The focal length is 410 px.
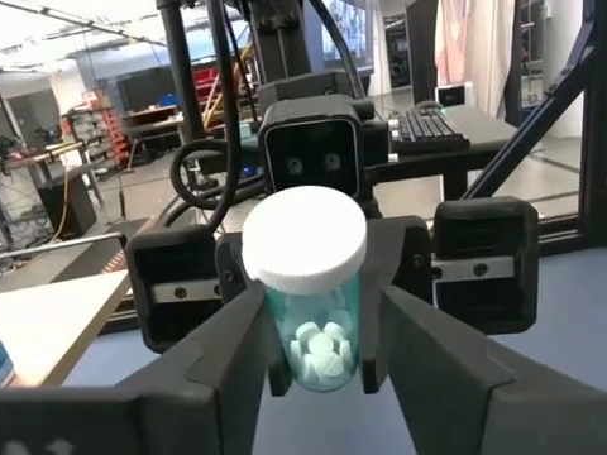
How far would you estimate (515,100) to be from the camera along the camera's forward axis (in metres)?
3.607

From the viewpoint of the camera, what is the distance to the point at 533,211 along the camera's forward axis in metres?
0.177

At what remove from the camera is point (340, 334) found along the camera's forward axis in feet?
0.355

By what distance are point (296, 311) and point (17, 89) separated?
5.255 meters

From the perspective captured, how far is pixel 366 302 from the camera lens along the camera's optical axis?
0.456ft

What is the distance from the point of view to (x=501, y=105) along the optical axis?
3609 millimetres

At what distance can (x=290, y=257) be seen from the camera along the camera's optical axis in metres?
0.090

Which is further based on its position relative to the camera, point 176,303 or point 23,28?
point 23,28

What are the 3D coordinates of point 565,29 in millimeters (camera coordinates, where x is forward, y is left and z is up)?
(3554, -2232, 1686)

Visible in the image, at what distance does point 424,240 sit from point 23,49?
5.281m

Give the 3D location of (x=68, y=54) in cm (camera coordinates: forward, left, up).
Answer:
(434.4, 255.9, 188.2)

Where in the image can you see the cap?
(305, 238)

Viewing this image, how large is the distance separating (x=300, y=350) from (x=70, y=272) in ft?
11.393

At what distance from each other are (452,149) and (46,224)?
3997 mm

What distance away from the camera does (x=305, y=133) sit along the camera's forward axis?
0.608ft

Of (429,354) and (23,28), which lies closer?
(429,354)

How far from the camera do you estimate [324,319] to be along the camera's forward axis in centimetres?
10.3

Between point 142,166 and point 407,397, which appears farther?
point 142,166
